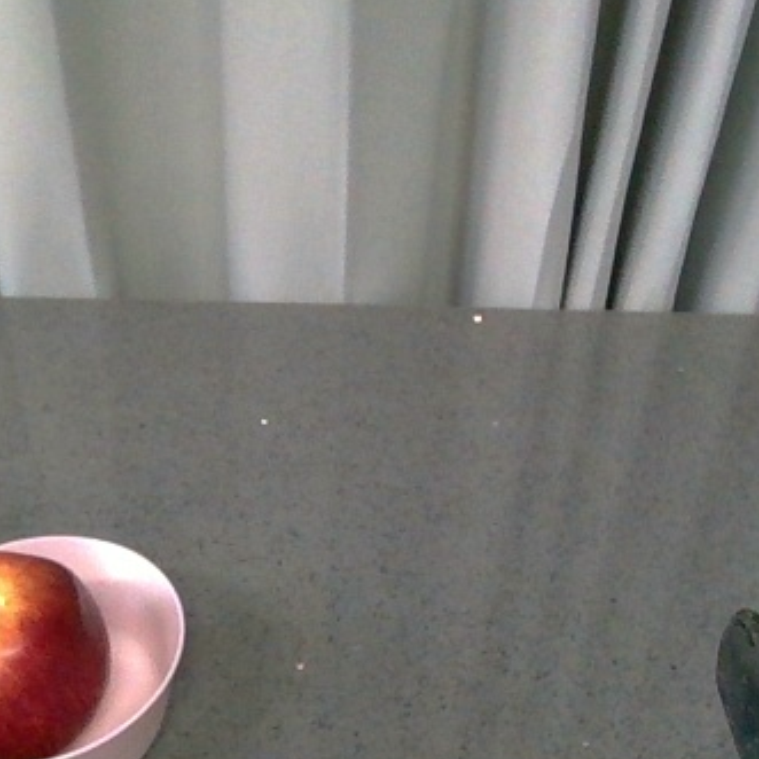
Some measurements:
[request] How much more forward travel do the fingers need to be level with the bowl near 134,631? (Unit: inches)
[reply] 9.0 in
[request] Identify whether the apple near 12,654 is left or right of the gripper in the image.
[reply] left
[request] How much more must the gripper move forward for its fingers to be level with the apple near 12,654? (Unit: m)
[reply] 0.169 m
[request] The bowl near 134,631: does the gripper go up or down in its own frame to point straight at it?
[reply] down
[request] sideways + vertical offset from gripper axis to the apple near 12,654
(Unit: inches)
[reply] left 4.0 in; down 6.5 in
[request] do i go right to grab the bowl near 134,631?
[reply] no
